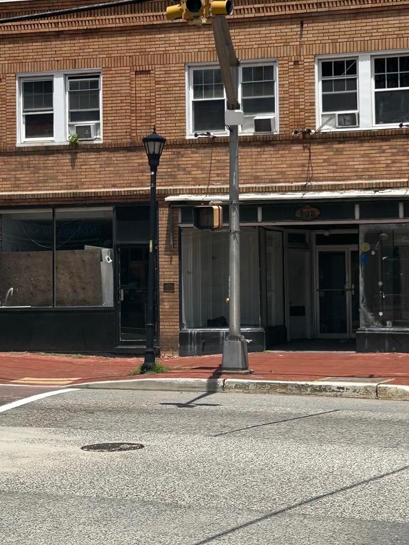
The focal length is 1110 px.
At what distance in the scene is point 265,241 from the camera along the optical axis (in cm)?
2467

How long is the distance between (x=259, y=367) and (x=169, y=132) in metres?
5.95

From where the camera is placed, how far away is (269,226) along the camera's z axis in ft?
77.0

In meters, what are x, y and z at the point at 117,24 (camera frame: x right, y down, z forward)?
(-1.89, -5.35, 23.71)

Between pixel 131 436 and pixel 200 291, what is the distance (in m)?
11.7

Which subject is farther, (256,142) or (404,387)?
(256,142)

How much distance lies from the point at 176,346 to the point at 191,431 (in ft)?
36.0

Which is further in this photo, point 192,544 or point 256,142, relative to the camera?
point 256,142

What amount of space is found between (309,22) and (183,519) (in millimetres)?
15919

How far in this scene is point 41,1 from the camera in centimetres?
2381

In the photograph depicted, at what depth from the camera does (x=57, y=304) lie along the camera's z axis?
2455cm

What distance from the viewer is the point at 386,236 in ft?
73.8

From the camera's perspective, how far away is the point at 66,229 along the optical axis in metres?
24.5

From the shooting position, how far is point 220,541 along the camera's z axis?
7.84 metres

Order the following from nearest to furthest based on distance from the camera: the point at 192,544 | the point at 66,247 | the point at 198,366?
the point at 192,544 → the point at 198,366 → the point at 66,247

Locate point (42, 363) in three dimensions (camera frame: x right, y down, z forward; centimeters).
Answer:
(-324, 182, 2244)

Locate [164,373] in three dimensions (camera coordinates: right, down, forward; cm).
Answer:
(-71, 178, 1986)

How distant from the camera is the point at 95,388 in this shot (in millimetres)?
18059

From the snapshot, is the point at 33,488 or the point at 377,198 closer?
the point at 33,488

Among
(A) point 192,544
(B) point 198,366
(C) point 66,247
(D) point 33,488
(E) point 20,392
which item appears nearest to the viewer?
(A) point 192,544

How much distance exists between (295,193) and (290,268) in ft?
11.7

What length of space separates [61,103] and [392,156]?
24.1 feet

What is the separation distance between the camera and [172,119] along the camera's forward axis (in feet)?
76.9
